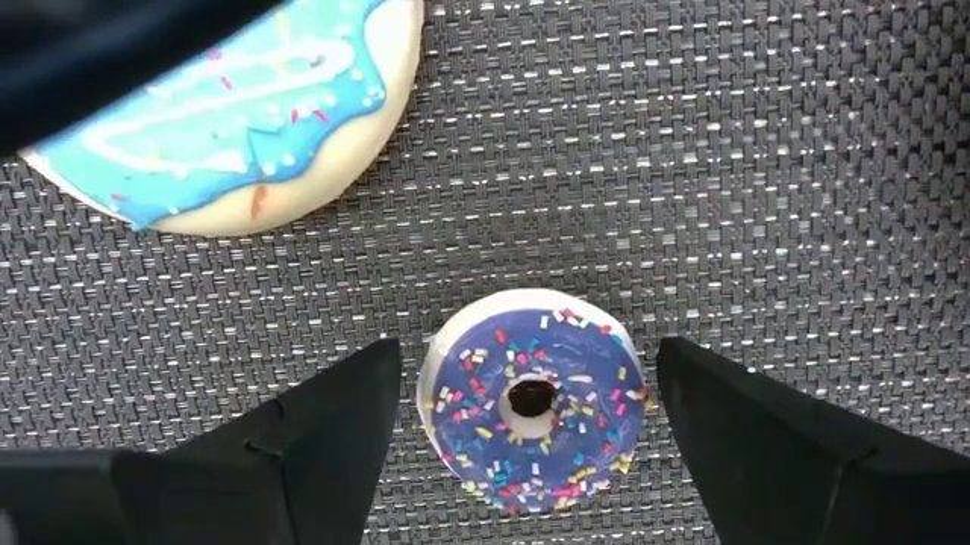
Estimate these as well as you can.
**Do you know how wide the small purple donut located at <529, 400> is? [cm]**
about 4.5 cm

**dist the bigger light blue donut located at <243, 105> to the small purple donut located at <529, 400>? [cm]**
about 7.6 cm

